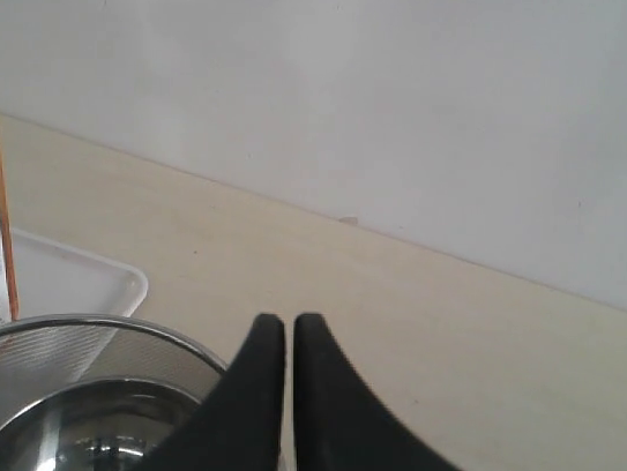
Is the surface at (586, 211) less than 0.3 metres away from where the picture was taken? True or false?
false

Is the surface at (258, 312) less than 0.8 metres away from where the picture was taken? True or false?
true

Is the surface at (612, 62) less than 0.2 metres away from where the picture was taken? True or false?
false

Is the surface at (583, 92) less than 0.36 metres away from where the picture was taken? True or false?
false

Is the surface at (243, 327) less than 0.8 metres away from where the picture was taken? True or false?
true

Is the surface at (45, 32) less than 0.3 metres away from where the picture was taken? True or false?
false

